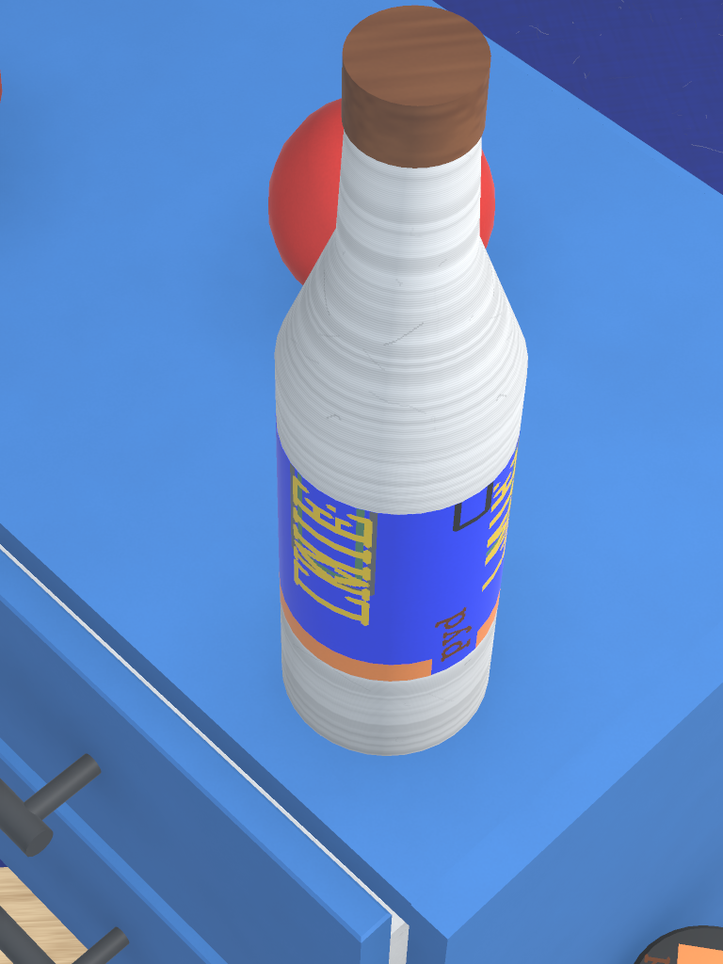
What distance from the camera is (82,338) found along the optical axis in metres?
0.679

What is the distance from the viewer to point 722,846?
743mm

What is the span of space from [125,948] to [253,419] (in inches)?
9.04

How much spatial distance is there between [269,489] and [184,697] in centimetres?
7.7

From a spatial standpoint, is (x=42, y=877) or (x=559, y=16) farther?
(x=559, y=16)

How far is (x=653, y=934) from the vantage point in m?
0.747

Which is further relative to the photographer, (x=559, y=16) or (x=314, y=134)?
(x=559, y=16)

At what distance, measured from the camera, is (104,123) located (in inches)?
29.11

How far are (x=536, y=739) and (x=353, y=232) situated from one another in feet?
0.648

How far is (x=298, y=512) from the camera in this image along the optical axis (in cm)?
51.7

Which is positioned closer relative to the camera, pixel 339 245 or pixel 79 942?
pixel 339 245

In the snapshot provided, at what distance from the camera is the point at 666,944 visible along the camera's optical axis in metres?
0.729

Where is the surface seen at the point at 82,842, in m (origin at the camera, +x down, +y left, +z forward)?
(0.126, 0.097, 0.732)

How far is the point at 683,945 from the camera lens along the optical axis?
729 mm

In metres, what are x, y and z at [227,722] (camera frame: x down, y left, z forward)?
(0.068, 0.038, 0.594)

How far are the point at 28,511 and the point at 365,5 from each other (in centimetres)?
25.6

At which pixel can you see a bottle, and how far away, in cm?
(398,406), 47.1 cm

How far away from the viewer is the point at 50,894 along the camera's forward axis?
2.675ft
